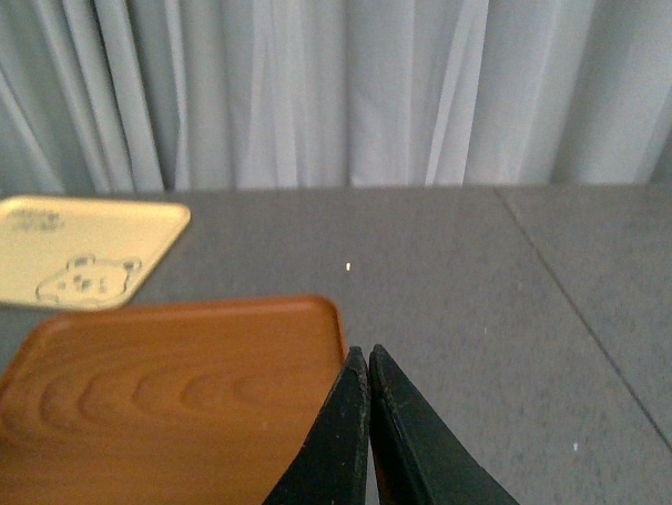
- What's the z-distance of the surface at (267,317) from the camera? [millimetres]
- 455 millimetres
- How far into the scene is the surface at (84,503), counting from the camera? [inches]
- 11.9 inches
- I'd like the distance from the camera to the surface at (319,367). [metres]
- 0.399 metres
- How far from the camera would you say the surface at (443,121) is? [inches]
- 24.8 inches
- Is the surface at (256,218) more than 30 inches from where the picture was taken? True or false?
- false
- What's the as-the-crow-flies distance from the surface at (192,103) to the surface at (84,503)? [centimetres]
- 51.3 centimetres
